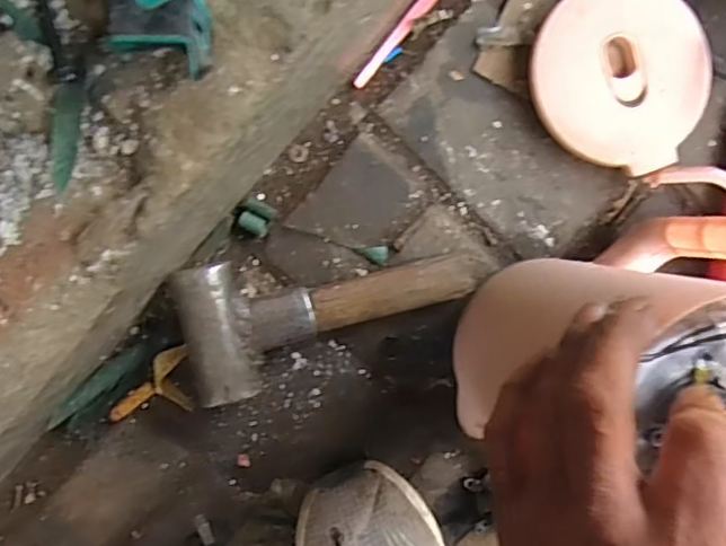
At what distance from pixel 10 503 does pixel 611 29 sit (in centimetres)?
52.6

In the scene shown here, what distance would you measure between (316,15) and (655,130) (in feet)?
0.940

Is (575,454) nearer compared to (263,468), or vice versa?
(575,454)

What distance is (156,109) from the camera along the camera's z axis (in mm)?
262

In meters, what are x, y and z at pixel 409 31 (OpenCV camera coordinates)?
(0.033, -0.170, 0.445)

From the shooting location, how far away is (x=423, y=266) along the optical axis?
0.434 meters

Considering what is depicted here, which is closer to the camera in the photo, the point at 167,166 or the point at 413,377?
the point at 167,166

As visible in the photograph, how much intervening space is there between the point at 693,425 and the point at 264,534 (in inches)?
12.87

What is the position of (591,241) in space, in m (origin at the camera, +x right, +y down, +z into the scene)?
(0.170, -0.023, 0.473)

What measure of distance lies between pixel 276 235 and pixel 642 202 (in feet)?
0.892

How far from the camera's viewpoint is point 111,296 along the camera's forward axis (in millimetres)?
301

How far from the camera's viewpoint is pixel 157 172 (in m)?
0.265

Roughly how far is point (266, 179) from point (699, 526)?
0.329 metres

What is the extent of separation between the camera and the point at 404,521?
0.420 metres

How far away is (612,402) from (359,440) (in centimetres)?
26.6

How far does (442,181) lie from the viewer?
1.490ft

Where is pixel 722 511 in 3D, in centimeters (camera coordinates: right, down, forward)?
(11.8, 7.8, 20.9)

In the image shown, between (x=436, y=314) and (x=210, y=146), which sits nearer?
(x=210, y=146)

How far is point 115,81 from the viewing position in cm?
25.9

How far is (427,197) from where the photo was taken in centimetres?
45.4

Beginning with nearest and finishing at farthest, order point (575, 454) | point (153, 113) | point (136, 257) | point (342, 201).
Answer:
1. point (575, 454)
2. point (153, 113)
3. point (136, 257)
4. point (342, 201)

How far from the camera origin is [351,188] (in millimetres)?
445

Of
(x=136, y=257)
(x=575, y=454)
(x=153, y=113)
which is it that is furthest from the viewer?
(x=136, y=257)
